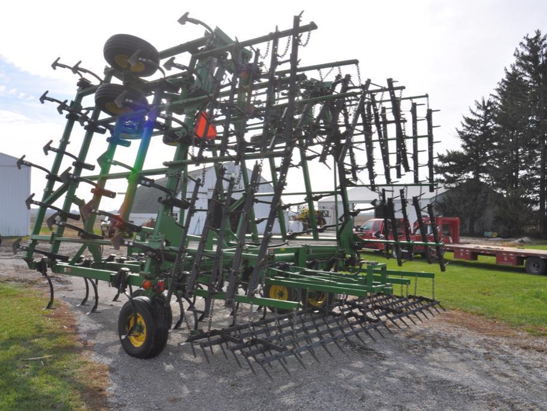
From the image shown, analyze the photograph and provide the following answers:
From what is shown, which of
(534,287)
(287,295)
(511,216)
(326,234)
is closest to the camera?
(287,295)

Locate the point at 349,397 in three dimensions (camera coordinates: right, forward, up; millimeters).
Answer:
(706, 4050, -1776)

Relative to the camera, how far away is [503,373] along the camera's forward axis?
15.8 feet

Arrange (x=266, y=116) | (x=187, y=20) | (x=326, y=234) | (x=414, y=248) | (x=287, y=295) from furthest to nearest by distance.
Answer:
1. (x=326, y=234)
2. (x=414, y=248)
3. (x=287, y=295)
4. (x=187, y=20)
5. (x=266, y=116)

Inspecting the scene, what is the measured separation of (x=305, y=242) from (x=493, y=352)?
482 cm

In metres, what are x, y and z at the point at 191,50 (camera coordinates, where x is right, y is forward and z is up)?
(-1.18, 6.23, 2.22)

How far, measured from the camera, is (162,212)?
17.0ft

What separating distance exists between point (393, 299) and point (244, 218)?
2.79m

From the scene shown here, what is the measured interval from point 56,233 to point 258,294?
377 centimetres

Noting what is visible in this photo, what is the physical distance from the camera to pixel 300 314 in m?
5.44

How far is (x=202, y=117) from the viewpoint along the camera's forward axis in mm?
5716

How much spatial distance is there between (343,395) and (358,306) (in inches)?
71.1

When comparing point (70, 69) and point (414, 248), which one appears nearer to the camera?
point (70, 69)

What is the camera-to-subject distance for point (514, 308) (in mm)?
8115

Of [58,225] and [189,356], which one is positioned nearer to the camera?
[189,356]

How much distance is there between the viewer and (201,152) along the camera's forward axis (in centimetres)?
505

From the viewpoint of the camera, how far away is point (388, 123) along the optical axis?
6894 mm

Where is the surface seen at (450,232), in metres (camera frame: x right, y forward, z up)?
(7.77, 19.22, -1.16)

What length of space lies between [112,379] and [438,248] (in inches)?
167

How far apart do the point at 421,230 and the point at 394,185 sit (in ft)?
2.85

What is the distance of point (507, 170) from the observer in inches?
1391

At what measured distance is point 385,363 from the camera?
501 centimetres

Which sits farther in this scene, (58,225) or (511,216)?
(511,216)
